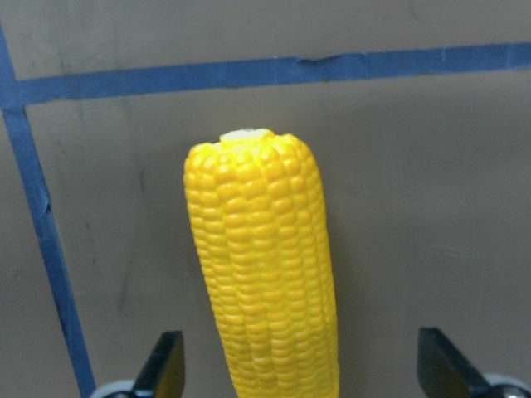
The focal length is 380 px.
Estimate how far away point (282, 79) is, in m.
0.154
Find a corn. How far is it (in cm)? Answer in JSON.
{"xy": [253, 190], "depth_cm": 12.0}
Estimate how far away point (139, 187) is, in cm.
17.0
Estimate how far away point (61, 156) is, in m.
0.167
